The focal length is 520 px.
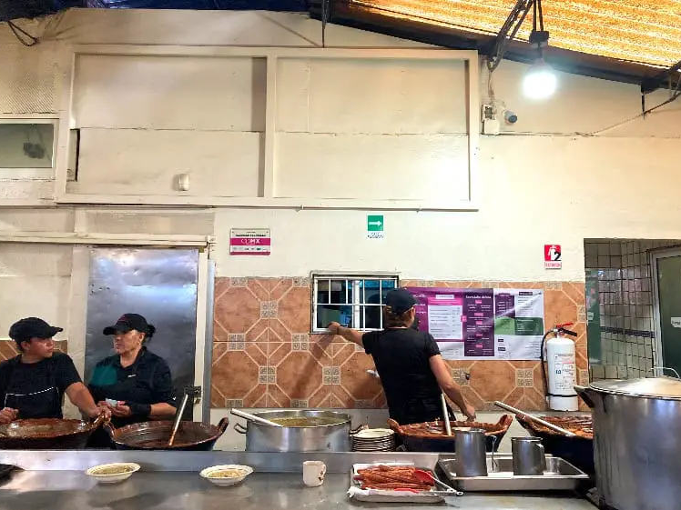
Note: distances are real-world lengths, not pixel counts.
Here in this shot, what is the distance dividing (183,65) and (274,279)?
1.76 meters

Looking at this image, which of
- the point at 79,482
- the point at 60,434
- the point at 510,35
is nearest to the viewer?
the point at 79,482

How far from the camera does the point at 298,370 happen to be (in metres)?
3.62

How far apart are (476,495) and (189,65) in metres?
3.48

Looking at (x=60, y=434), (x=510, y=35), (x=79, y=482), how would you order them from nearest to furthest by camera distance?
(x=79, y=482)
(x=60, y=434)
(x=510, y=35)

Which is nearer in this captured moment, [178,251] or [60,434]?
[60,434]

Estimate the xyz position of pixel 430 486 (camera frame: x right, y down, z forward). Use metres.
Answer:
(0.29, 0.74, 1.67)

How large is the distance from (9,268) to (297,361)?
7.06ft

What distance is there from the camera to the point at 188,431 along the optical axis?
2287 mm

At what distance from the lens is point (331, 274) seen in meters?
3.69

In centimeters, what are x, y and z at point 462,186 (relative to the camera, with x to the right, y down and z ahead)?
(89, -50, 380)

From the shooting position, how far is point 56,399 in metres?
2.91

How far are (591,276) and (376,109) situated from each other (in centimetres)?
271

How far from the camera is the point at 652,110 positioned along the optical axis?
12.9ft

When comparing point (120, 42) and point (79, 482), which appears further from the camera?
point (120, 42)

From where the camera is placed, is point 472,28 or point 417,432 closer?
point 417,432

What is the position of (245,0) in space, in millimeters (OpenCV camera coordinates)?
(-733, -1959, 3989)

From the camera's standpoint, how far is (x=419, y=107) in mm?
3888

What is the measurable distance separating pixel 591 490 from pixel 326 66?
10.5ft

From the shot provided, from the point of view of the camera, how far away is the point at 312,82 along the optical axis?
386cm

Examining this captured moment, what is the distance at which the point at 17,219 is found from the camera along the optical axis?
12.1 feet

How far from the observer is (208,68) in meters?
3.87

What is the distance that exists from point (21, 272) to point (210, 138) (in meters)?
1.64
